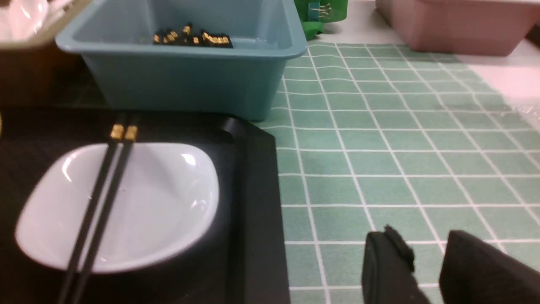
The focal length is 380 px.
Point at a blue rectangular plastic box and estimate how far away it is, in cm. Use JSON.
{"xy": [189, 80], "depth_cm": 36.8}
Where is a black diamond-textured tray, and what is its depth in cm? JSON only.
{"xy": [257, 202], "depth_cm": 28.6}
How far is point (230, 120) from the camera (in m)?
0.390
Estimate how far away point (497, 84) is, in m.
0.534
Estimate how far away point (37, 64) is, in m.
0.363
